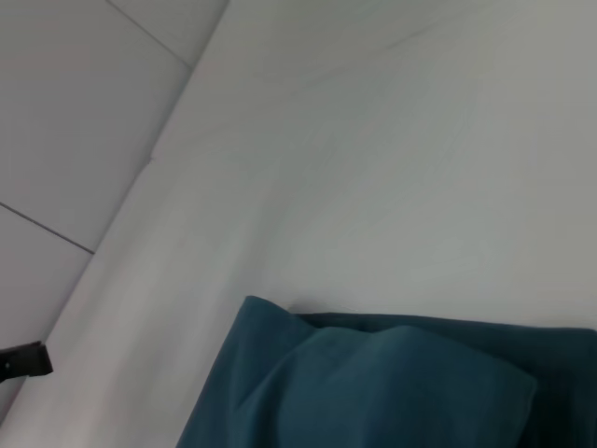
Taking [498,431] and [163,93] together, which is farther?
[163,93]

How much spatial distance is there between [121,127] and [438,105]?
0.689 m

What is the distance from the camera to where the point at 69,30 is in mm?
917

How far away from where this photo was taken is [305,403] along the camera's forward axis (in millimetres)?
278

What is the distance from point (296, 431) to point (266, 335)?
97 mm

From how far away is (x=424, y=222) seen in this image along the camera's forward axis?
365 mm

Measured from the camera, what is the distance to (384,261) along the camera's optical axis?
37.5 cm

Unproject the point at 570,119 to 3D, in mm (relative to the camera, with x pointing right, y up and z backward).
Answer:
(150, 60, -321)

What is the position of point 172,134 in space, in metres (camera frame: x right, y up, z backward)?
(-0.218, 0.152, -0.940)

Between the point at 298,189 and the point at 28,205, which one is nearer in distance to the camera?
the point at 298,189

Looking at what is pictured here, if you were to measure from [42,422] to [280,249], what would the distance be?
1.423ft

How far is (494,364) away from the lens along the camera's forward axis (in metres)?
0.241

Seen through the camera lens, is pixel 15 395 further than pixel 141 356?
Yes

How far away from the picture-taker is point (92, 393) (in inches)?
24.76

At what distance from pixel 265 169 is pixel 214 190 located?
0.347ft

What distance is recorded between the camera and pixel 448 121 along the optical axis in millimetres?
403

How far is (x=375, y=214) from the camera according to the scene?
41.0 cm
